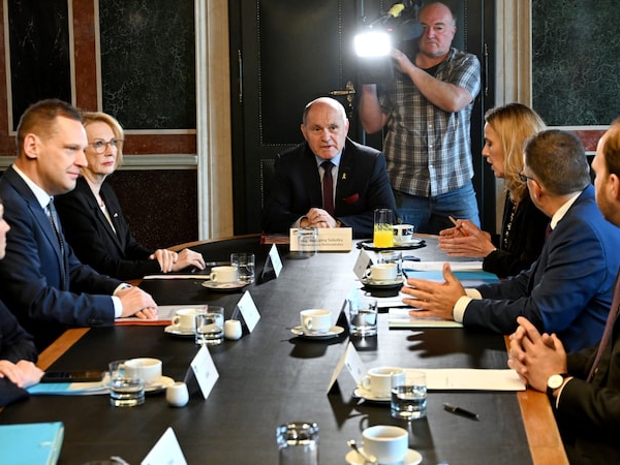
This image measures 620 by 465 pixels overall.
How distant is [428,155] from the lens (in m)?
6.10

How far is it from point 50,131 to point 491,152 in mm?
1722

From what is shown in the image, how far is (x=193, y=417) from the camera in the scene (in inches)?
79.1

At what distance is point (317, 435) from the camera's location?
1.63m

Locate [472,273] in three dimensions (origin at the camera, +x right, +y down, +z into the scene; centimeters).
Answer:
(59, 15, 375)

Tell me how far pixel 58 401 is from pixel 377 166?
3.27m

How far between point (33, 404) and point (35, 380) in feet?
0.43

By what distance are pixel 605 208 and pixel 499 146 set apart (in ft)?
5.70

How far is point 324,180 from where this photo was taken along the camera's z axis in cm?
520

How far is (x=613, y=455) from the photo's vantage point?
221 cm

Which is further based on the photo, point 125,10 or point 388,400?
point 125,10

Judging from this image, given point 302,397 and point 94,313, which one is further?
point 94,313

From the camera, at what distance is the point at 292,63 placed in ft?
22.4

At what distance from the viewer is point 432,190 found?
6.03 metres

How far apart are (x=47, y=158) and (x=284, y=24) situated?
372cm

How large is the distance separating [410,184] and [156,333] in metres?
3.51

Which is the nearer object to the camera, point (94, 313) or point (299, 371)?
point (299, 371)

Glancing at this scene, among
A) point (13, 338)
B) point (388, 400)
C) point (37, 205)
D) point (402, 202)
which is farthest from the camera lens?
point (402, 202)

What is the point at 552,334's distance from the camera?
2582mm

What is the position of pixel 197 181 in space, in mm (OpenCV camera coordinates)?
(-767, -350, 7042)

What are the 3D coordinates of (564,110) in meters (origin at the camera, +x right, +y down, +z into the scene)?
(1.64, -0.79, 6.65)

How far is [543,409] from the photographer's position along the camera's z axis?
6.81 feet

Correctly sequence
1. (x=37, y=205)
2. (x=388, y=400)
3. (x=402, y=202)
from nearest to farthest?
(x=388, y=400)
(x=37, y=205)
(x=402, y=202)
